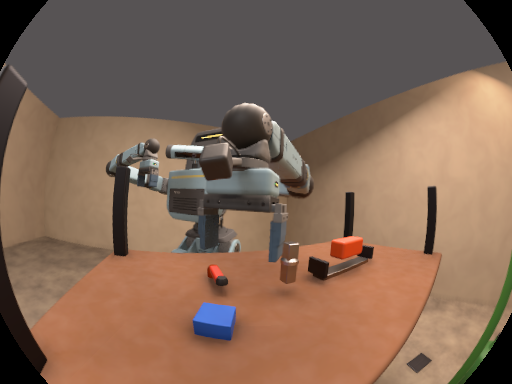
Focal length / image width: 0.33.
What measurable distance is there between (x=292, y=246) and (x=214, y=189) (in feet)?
0.768

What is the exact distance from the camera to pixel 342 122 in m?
2.513

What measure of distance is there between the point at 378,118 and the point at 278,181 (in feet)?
8.579

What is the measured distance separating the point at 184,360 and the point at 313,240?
318.7 cm

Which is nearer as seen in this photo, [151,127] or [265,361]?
[265,361]

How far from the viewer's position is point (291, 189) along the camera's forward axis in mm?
513

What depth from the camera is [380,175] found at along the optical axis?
6.198 ft

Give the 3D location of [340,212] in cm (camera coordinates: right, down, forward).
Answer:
(136.6, 33.1, 251.1)

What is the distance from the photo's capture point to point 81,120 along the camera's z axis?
78.01 inches

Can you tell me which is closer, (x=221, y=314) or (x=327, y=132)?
(x=221, y=314)

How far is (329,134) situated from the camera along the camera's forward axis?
2.803 meters

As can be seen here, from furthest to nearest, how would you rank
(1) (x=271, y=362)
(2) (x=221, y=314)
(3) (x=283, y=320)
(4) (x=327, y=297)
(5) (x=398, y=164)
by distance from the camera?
(5) (x=398, y=164)
(4) (x=327, y=297)
(3) (x=283, y=320)
(2) (x=221, y=314)
(1) (x=271, y=362)

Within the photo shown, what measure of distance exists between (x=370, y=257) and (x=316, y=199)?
102.84 inches

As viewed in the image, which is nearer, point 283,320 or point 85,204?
point 283,320

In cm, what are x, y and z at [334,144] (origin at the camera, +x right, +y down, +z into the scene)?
(137.8, -83.4, 269.6)

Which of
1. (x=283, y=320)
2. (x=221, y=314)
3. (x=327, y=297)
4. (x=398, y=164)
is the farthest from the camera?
(x=398, y=164)

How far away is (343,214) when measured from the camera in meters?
2.451

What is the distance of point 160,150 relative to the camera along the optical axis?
281.0 cm

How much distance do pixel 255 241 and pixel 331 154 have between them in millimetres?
2322

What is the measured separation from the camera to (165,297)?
0.929ft

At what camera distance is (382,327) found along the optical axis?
0.172 meters

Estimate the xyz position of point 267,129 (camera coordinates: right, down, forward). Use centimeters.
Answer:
(1.6, -8.7, 22.6)

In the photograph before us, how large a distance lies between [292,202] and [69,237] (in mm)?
4960
